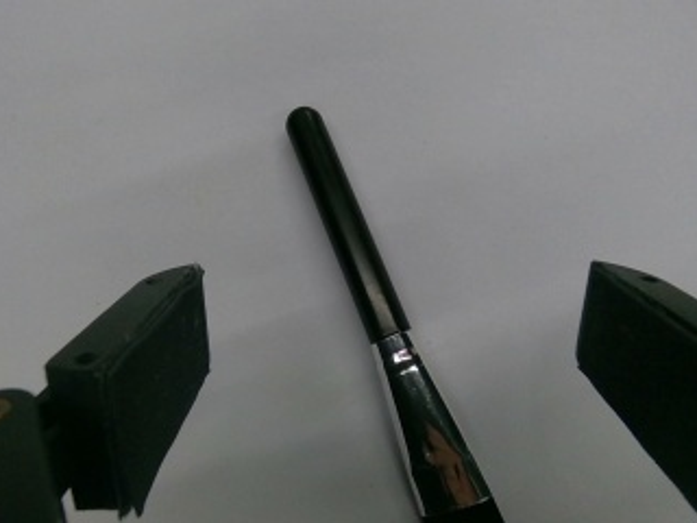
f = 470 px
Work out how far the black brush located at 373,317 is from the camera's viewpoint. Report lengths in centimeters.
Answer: The black brush located at 373,317 sits about 12.8 cm away.
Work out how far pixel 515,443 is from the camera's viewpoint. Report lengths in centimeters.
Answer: Pixel 515,443 sits about 12.6 cm away.
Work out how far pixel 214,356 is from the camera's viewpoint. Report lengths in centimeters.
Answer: Pixel 214,356 sits about 13.3 cm away.
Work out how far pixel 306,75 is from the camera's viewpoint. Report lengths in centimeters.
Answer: Pixel 306,75 sits about 15.5 cm away.
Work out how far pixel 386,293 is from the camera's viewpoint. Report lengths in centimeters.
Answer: Pixel 386,293 sits about 13.0 cm away.
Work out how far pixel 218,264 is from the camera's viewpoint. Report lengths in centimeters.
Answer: Pixel 218,264 sits about 13.9 cm away.
